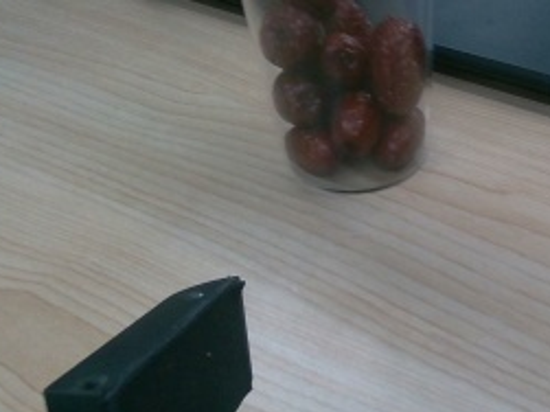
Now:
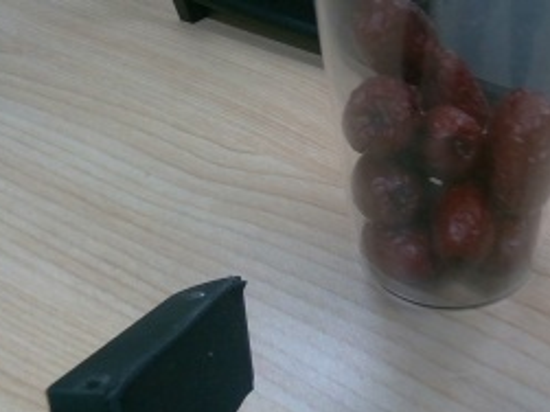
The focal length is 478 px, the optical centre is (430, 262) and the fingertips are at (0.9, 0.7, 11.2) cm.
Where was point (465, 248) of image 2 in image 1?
[353, 135]
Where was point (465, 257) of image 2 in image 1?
[354, 142]
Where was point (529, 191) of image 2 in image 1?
[398, 92]
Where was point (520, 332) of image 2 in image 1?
[406, 207]
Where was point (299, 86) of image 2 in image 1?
[244, 45]
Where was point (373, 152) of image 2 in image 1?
[282, 62]
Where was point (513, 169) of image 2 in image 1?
[385, 74]
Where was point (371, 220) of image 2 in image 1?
[290, 124]
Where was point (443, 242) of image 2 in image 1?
[338, 132]
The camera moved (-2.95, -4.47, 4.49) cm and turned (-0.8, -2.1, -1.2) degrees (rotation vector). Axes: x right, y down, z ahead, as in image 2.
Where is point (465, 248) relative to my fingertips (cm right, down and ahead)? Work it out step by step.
Match in image 1: (353, 135)
Lens distortion: small
Corrected for the turn = (353, 135) rotated by (0.8, 2.1, 1.2) degrees = (373, 127)
Shift in y = 127 − 248 = -121 px
Pixels from centre = 127 − 262 = -135 px
Depth = (focal length × move down − pixels from centre × move ahead) / shift = (478 × (-4.47) − (-135) × 4.49) / (-121) = (-2136.66 − (-606.15)) / (-121) = -1530.51 / (-121) = 12.6 cm
Right of the camera = (x − centre x) × depth / focal length = (465 − 430) × 12.6 / 478 = 0.9 cm
Down from the camera = (y − centre y) × depth / focal length = (248 − 262) × 12.6 / 478 = -0.4 cm
Offset = (right, down, depth) − fingertips = (0.9, -0.4, 12.6) − (0.9, 0.7, 11.2) = (0.0, -1.1, 1.4) cm
Would closing now pinch that exact spot? no
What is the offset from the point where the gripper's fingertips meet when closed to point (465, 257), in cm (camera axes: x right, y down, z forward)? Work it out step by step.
Match in image 1: (354, 142)
Lens distortion: small
Corrected for the turn = (354, 142) rotated by (0.8, 2.1, 1.2) degrees = (374, 134)
Shift in y = 134 − 257 = -123 px
Pixels from centre = 134 − 262 = -128 px
Depth = (focal length × move down − pixels from centre × move ahead) / shift = (478 × (-4.47) − (-128) × 4.49) / (-123) = (-2136.66 − (-574.72)) / (-123) = -1561.94 / (-123) = 12.7 cm
Right of the camera = (x − centre x) × depth / focal length = (465 − 430) × 12.7 / 478 = 0.9 cm
Down from the camera = (y − centre y) × depth / focal length = (257 − 262) × 12.7 / 478 = -0.1 cm
Offset = (right, down, depth) − fingertips = (0.9, -0.1, 12.7) − (0.9, 0.7, 11.2) = (0.0, -0.8, 1.5) cm
Would closing now pinch that exact spot? no
